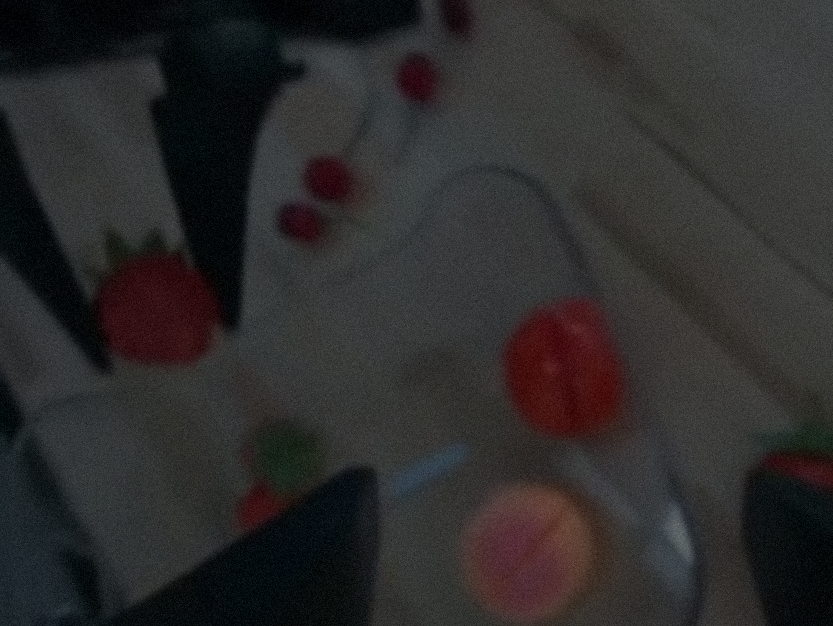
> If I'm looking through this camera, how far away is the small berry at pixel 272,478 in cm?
38.2 cm
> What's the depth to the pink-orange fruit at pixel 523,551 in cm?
30.3 cm
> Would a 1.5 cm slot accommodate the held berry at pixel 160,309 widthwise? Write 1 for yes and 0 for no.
0
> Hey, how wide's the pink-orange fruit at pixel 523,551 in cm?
5.3 cm
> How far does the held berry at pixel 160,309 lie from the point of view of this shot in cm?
20.9 cm
